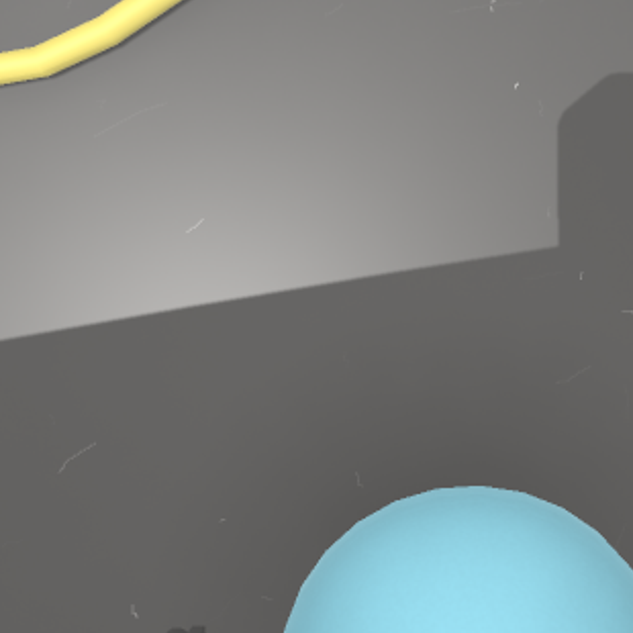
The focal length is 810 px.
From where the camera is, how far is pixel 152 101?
0.169 metres

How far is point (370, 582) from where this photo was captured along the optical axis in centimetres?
11.6

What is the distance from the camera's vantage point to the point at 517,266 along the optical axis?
0.162m

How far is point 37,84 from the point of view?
0.561 feet

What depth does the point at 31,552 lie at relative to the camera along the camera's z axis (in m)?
0.173

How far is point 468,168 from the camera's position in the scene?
163mm

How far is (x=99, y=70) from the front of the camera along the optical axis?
6.68 inches

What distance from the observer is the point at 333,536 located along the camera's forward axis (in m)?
0.167

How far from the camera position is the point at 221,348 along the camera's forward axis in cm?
16.8
